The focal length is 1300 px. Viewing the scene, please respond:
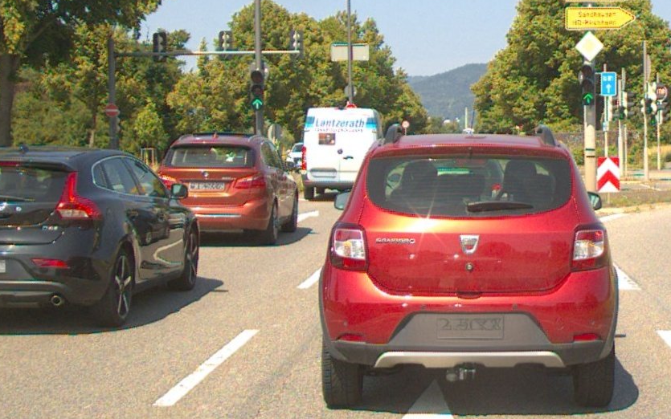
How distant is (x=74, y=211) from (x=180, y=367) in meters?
1.98

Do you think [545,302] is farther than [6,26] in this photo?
No

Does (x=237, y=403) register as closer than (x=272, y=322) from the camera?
Yes

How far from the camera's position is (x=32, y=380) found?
8674mm

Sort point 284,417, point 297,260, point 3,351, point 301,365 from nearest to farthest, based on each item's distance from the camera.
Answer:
point 284,417 → point 301,365 → point 3,351 → point 297,260

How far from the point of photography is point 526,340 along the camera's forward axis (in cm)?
700

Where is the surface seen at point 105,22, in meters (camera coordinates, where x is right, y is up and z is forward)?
(-10.12, 7.98, 59.22)

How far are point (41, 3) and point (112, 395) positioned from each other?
183ft

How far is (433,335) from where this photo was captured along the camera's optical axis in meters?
7.22

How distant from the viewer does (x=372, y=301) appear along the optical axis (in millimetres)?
7126

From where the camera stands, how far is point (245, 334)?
10.6 metres

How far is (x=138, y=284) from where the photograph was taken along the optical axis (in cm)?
1168

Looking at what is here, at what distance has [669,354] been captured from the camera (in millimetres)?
9131

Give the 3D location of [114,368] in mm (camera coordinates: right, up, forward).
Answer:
(-1480, -1025, 9126)

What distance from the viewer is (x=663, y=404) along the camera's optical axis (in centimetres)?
751

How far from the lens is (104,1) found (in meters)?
59.0

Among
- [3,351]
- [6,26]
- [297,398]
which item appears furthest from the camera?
[6,26]

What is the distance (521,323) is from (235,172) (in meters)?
11.9

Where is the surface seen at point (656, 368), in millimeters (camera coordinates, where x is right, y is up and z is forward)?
(2162, -1030, 8634)

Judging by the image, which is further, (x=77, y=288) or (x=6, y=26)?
(x=6, y=26)

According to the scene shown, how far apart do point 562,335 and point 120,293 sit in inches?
195

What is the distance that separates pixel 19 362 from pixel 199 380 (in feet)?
5.27

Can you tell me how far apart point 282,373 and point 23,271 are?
8.22 feet
